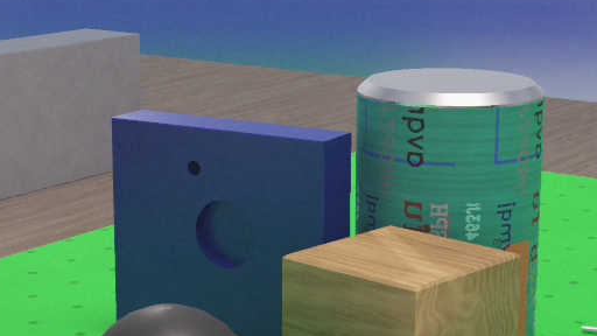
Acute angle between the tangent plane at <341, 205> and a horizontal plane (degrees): 90
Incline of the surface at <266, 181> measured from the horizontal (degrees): 90
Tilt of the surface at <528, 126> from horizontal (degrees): 90
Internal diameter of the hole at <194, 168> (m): 0.006
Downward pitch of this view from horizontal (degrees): 12
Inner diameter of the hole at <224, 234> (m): 0.027
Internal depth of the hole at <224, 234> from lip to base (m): 0.006
